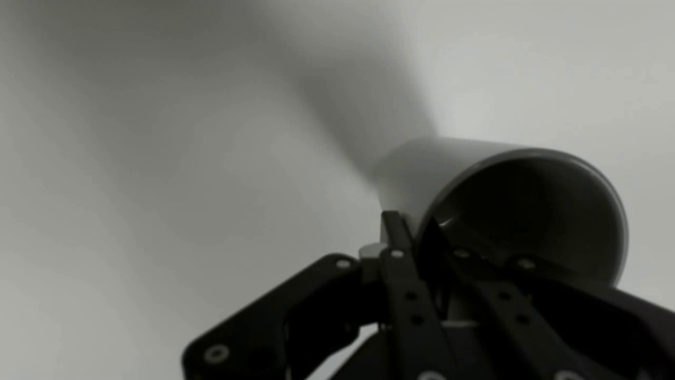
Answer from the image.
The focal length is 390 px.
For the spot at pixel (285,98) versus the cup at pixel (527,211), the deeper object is the spot at pixel (285,98).
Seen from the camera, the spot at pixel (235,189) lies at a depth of 0.288 meters.
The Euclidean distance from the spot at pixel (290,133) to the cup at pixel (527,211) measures 0.161 meters.
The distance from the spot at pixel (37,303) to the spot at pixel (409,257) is 0.325 meters.
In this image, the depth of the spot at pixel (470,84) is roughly 0.276 meters.
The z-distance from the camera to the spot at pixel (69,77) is 0.247 meters.
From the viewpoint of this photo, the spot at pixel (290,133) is 0.276 meters away.
